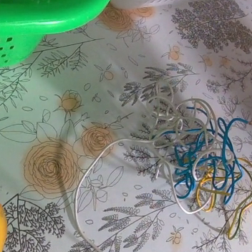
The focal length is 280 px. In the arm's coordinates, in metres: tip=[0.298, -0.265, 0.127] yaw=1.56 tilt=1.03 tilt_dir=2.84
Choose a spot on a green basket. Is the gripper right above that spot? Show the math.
Green basket: at (0, 5)
Spot straight below the gripper: (56, 241)
Gap right in the picture ≈ -0.058 m
Gap up in the picture ≈ 0.085 m
Picture right, in the arm's axes = (cos(yaw), sin(yaw)) = (cos(1.56), sin(1.56)) = (0.011, 1.000)
Picture up, in the arm's axes = (-sin(yaw), cos(yaw)) = (-1.000, 0.011)
Move = gap right × picture right + gap up × picture up = -0.058 × (0.011, 1.000) + 0.085 × (-1.000, 0.011) = (-0.086, -0.057) m
New position = tip + move = (0.298, -0.265) + (-0.086, -0.057) = (0.212, -0.322) m
Distance to move = √((-0.086)² + (-0.057)²) = 0.103 m
Lined up (within 0.02 m)? 0.103 ≥ 0.02, so no
